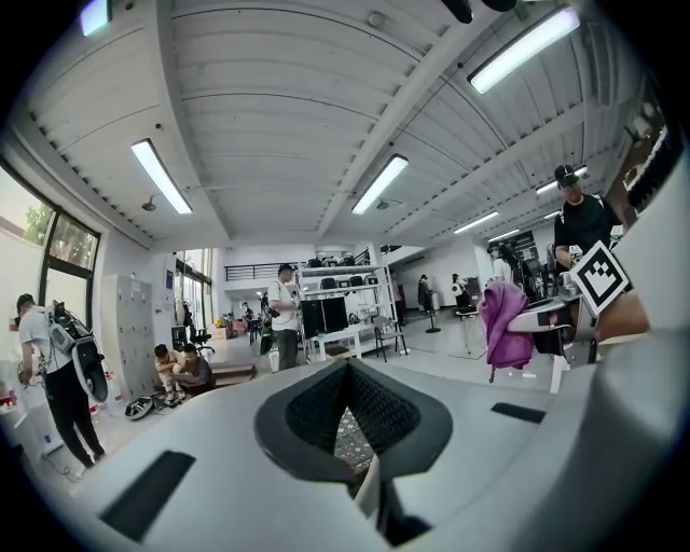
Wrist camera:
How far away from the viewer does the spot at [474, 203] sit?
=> 3.13 m
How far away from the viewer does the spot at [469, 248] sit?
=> 4.77 m
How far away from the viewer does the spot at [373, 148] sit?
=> 1.54 m
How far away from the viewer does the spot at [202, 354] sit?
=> 3.20 m
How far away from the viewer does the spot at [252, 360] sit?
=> 2.96 m
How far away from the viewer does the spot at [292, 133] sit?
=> 1.34 m
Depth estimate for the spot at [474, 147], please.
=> 1.58 m
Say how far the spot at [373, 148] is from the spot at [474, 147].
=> 1.57 m
